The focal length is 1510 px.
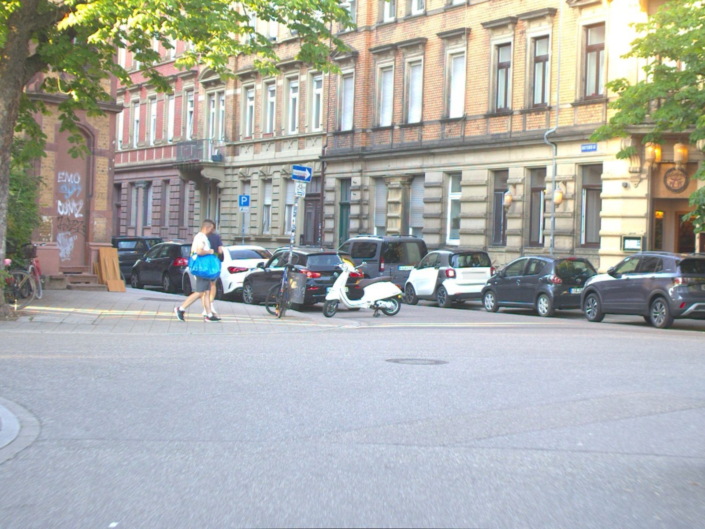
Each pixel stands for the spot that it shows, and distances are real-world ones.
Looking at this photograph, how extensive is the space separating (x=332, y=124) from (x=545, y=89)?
14.6 metres

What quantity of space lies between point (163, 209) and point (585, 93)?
36.6 m

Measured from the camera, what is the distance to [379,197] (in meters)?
51.9

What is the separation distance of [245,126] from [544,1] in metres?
22.8

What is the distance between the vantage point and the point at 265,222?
61.1 metres

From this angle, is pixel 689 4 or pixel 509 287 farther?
pixel 509 287

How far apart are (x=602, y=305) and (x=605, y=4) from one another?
9902 mm

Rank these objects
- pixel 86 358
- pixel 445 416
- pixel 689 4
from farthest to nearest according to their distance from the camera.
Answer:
pixel 689 4 → pixel 86 358 → pixel 445 416

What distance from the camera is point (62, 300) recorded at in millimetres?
30326

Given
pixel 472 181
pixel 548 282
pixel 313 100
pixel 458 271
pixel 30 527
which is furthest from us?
pixel 313 100

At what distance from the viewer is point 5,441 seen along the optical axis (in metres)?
11.1

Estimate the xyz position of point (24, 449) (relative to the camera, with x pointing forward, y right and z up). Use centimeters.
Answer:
(1080, -235, -132)

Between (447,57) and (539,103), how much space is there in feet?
19.1

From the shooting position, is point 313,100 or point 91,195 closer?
point 91,195

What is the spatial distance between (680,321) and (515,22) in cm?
1536

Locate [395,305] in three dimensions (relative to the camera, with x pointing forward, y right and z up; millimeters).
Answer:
(32102, 905, -861)

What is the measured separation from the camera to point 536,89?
43.0 metres

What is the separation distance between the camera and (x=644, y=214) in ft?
125

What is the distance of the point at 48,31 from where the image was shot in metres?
25.7

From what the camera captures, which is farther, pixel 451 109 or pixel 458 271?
pixel 451 109

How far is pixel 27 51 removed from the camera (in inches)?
1009

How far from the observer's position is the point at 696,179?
1485 inches

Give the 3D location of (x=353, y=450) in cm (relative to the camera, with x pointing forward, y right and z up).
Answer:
(1099, 0, -134)
